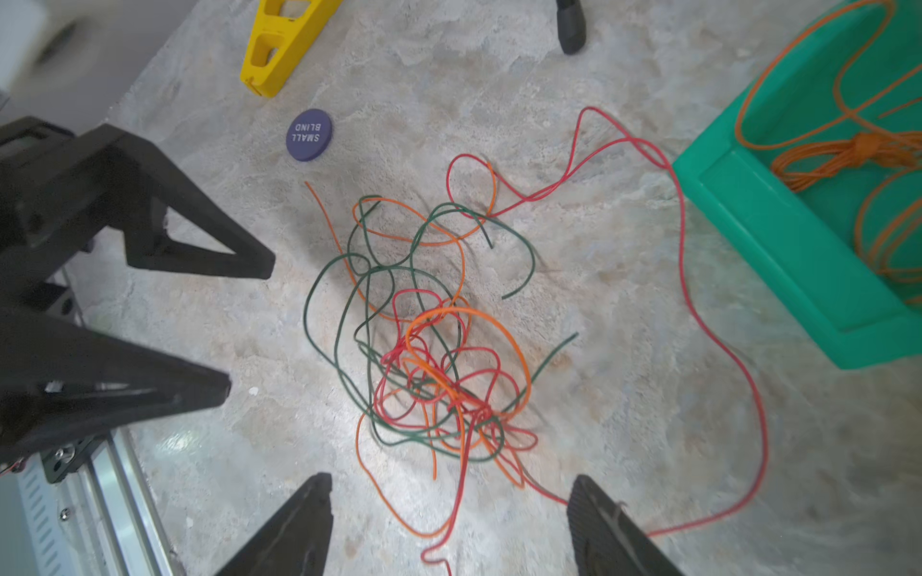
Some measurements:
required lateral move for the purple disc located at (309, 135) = left
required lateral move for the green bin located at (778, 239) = right
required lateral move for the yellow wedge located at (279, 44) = left
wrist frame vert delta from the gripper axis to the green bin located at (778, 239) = up 1.8 inches
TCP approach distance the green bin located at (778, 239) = 3.5 inches
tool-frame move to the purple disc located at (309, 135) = left 5.3 inches; up 3.4 inches; forward 10.9 inches
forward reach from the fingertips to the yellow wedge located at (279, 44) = 13.7 inches
